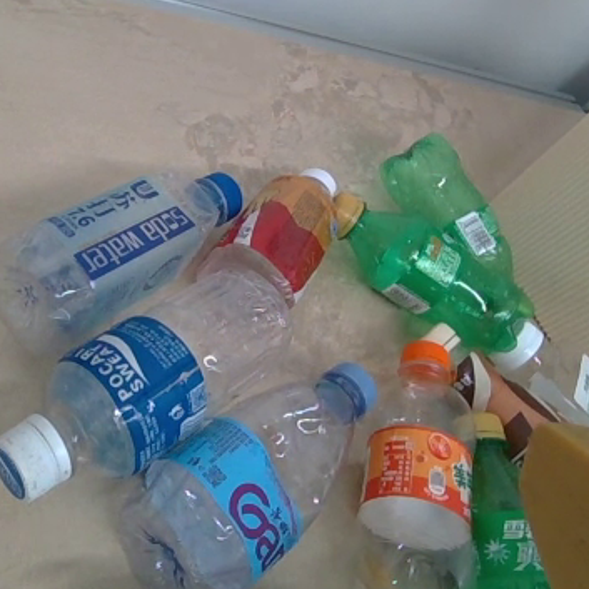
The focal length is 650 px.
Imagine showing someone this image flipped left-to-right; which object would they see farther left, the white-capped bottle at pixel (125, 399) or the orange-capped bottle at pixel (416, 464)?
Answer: the orange-capped bottle
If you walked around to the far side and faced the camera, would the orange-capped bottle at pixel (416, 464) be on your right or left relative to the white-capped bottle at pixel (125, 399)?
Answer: left
